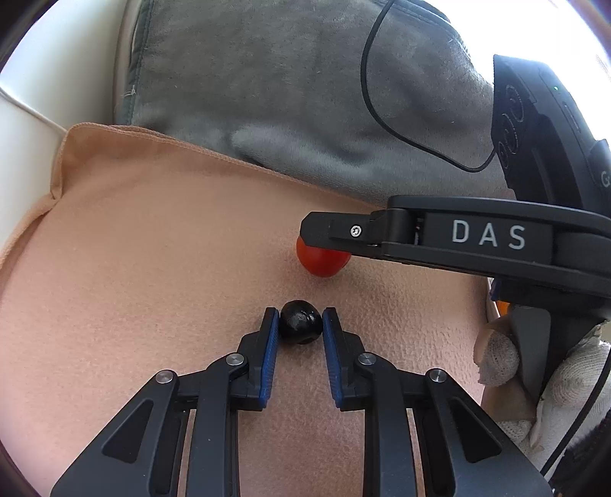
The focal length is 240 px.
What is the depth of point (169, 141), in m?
0.149
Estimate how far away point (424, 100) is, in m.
0.134
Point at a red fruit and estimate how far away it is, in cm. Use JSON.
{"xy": [323, 263], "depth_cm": 14.0}
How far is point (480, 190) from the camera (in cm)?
17.8
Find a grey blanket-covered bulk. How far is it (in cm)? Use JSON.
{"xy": [257, 82], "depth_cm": 14.4}
